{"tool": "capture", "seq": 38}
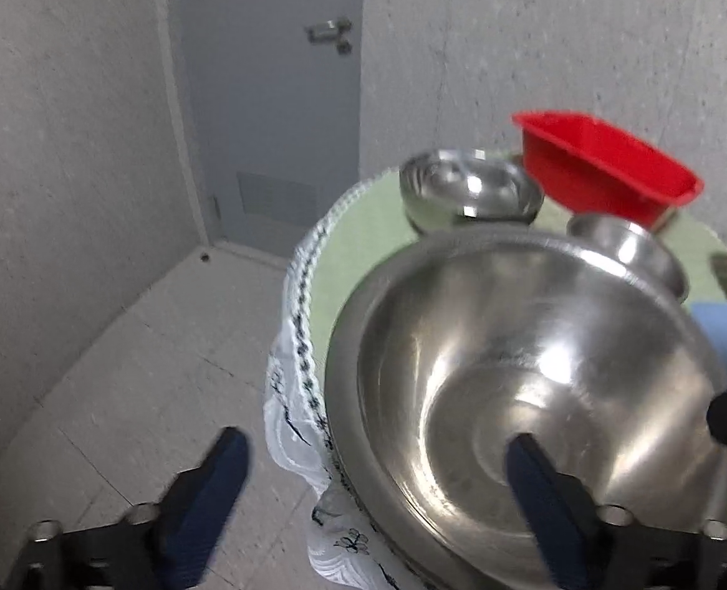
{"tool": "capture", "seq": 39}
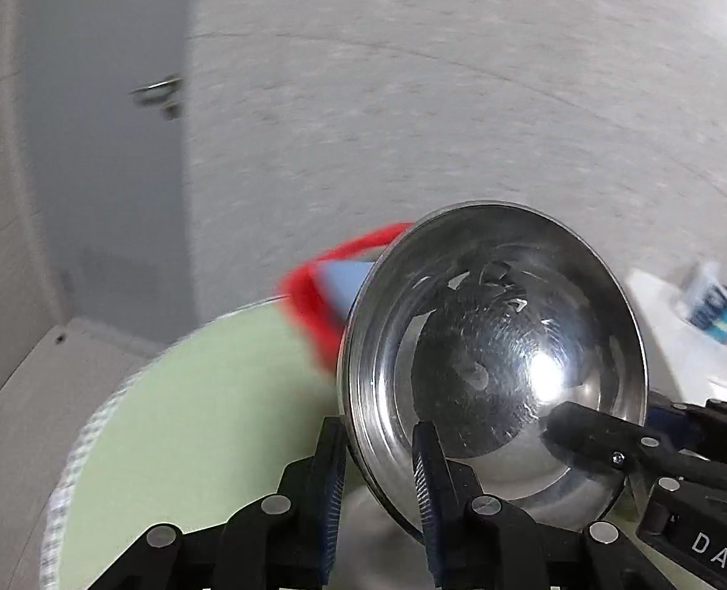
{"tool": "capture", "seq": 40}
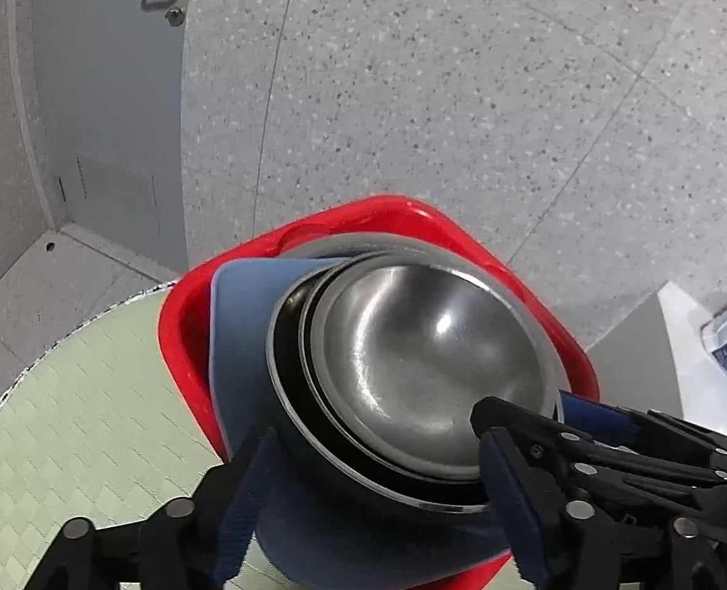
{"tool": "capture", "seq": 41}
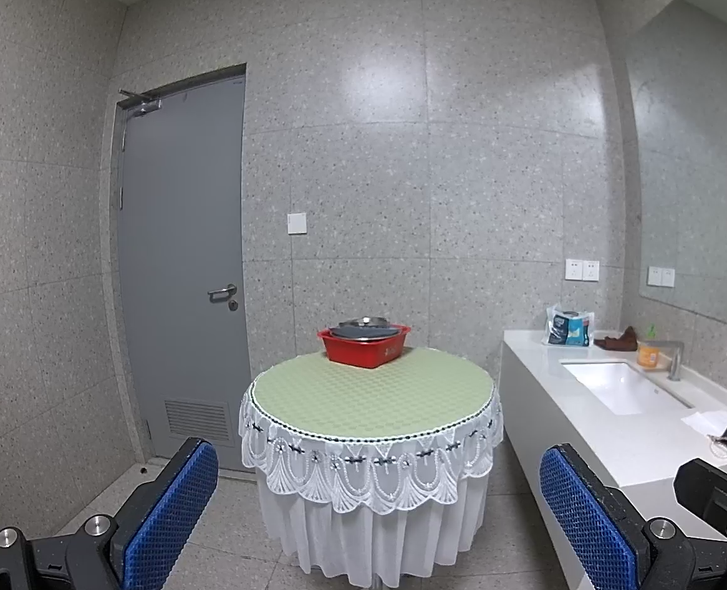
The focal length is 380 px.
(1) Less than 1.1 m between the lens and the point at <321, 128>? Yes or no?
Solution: no
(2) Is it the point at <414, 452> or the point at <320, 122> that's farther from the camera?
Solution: point at <320, 122>
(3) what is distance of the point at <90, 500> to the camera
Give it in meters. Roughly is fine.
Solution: 1.8
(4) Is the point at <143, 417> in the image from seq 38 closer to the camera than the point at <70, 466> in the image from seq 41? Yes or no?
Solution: yes
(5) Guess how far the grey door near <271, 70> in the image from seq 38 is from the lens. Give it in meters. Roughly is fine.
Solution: 1.3
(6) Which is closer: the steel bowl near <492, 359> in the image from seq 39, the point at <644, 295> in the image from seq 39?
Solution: steel bowl near <492, 359> in the image from seq 39
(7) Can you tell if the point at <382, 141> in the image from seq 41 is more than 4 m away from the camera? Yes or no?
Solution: no
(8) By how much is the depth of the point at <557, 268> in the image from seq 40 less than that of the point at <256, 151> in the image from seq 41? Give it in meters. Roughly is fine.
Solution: 1.2
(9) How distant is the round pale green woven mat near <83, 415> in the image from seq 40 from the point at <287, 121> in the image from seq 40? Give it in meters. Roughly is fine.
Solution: 0.7
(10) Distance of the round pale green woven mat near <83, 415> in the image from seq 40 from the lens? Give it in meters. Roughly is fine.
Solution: 0.2
